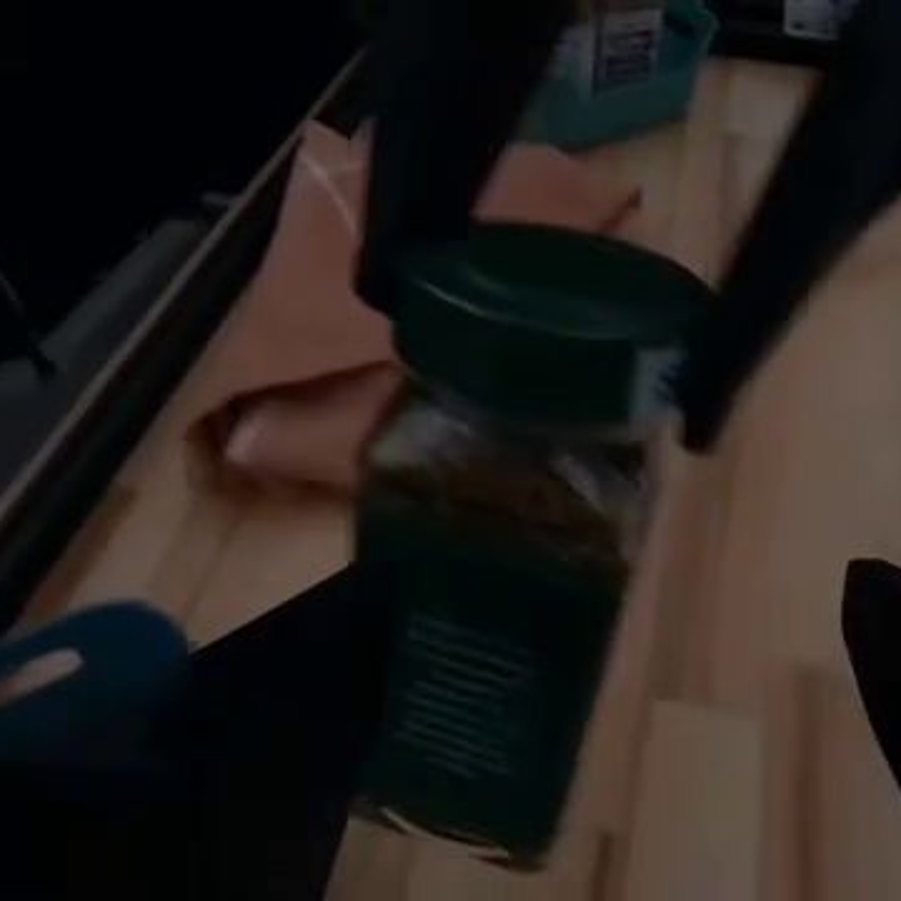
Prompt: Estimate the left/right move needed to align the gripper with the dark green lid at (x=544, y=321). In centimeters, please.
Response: Left by 1.1 cm.

